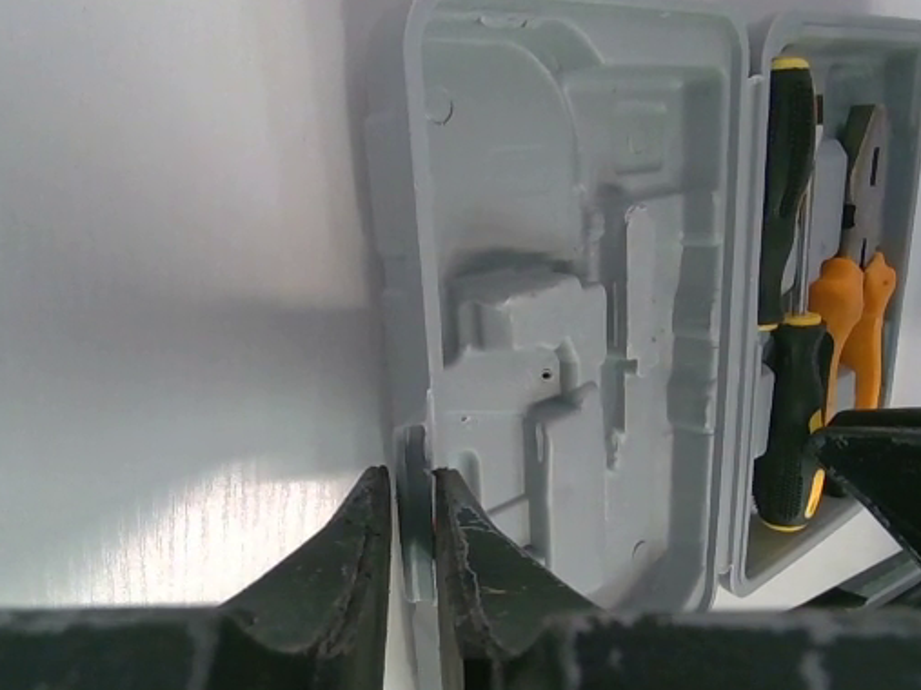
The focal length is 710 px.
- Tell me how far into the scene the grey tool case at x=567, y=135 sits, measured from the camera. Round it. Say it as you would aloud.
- Eighteen centimetres
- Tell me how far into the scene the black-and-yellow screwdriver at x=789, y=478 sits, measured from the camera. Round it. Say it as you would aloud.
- Twenty-six centimetres
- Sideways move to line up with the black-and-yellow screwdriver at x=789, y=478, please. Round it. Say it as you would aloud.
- Right fourteen centimetres
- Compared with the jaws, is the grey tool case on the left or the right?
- Right
